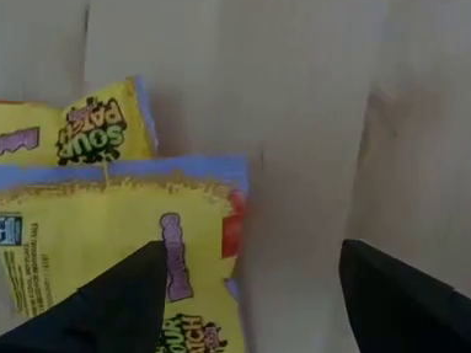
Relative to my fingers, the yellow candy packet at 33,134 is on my left.
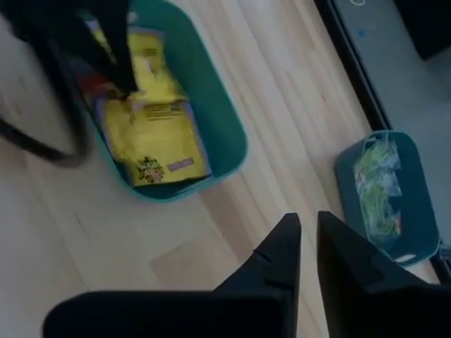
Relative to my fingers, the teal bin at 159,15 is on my left.
